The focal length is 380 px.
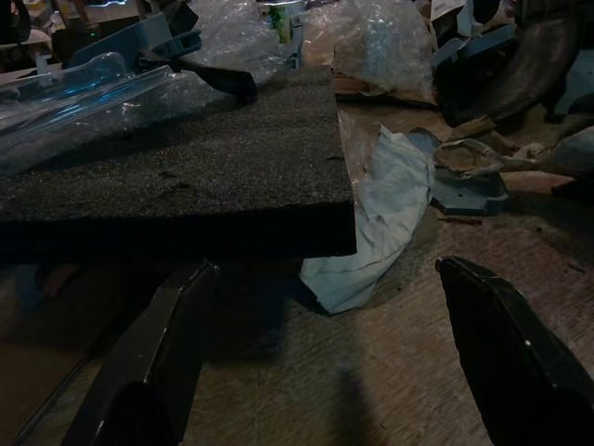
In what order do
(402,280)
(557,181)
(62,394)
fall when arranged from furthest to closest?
(557,181), (402,280), (62,394)

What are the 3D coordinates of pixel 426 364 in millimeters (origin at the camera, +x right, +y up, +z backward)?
(46, -52, -139)

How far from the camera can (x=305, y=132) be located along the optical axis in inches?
6.67

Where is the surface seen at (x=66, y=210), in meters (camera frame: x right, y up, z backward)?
(-0.074, 0.004, -0.120)

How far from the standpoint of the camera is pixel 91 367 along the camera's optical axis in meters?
0.146

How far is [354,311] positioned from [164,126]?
13.6 centimetres

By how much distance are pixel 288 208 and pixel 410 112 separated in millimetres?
304

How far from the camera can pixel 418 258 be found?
19.0 centimetres

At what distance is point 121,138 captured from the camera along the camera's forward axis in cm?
18.8

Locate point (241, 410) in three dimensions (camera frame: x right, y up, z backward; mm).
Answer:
(-20, -64, -130)

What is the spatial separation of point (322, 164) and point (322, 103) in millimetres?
97

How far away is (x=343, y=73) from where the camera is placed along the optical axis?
1.213ft

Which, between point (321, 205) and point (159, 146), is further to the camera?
point (159, 146)

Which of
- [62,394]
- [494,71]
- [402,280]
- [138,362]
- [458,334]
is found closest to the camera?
[138,362]

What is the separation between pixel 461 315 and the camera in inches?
3.76

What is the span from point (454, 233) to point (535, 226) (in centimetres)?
4.3

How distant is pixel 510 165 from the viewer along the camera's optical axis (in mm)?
224

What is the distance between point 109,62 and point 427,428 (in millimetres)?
224

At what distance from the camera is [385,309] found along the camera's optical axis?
0.532ft

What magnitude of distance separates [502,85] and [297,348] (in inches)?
11.83

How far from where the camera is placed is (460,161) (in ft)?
0.792

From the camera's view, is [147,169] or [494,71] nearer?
[147,169]
